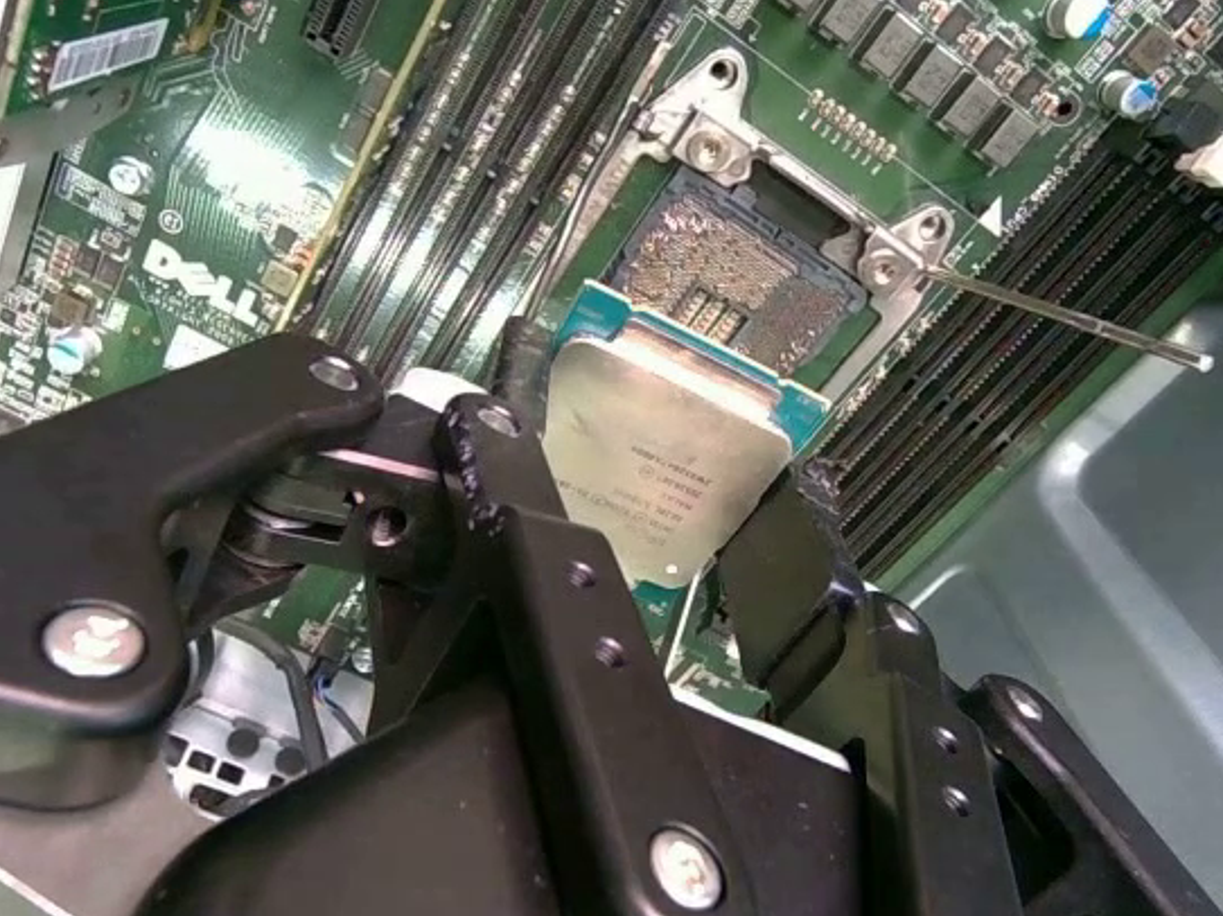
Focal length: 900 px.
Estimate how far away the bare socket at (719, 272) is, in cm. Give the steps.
Physical span ≈ 5.0 cm
Edges: (641, 221), (826, 343)
Span in pixels = √((826 - 641)² + (343 - 221)²) = 222 px
Distance from the camera = focal length · physical span / span in pixels = 900 · 5.0 / 222 = 20.3 cm
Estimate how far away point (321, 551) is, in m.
0.10
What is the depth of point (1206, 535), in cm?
17.8
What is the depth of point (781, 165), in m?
0.18
